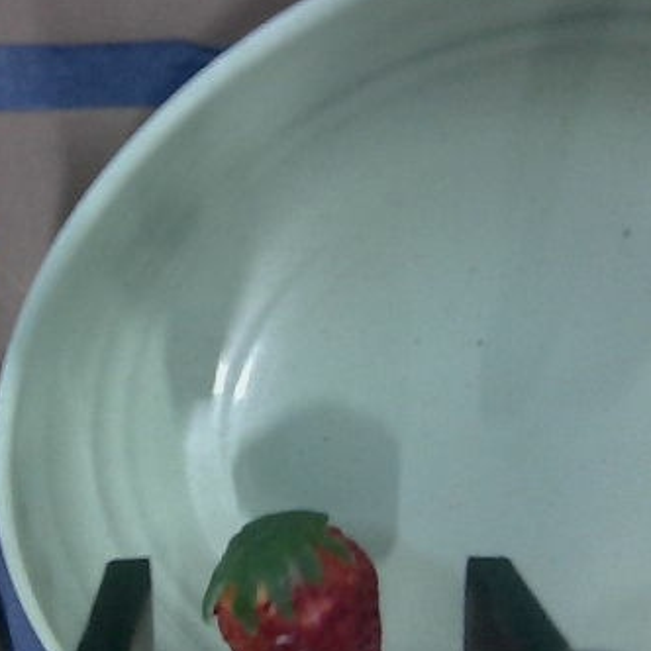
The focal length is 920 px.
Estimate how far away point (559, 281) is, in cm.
15.4
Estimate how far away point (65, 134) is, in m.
0.15
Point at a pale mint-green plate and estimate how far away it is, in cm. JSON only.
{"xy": [475, 267], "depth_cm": 15.2}
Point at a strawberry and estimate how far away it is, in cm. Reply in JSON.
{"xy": [293, 587], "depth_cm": 16.9}
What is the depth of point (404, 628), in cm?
19.7
